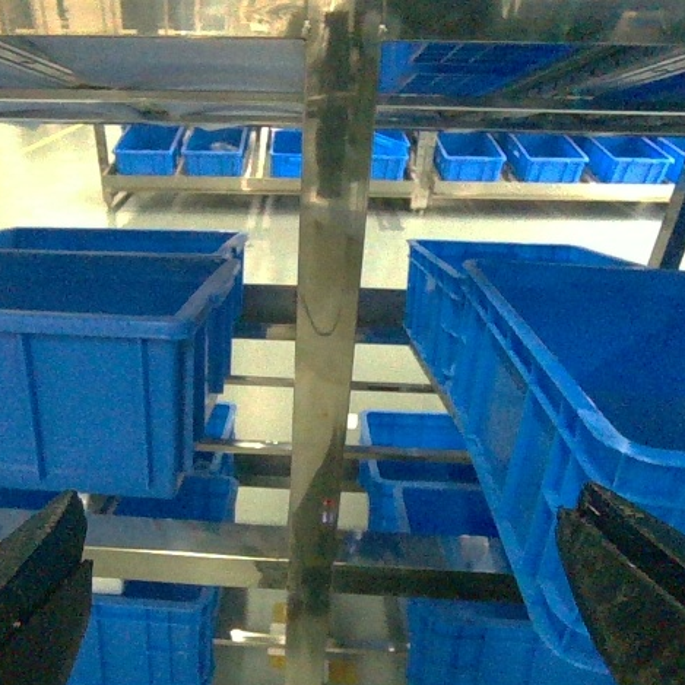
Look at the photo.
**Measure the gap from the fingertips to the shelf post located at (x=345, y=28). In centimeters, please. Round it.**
27 centimeters

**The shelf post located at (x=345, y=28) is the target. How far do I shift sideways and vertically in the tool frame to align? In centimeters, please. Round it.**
right by 3 centimeters and up by 7 centimeters

